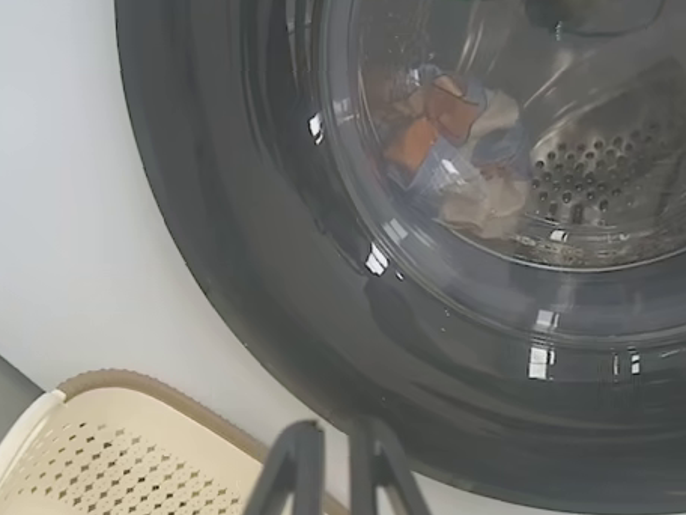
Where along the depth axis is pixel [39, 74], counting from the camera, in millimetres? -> 448 mm
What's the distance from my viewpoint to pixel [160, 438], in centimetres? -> 51.0 cm
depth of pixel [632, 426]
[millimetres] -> 410 mm
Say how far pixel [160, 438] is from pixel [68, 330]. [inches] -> 4.0 in
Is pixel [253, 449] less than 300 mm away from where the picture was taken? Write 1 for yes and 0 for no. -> 0
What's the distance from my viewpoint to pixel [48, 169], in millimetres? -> 475 mm
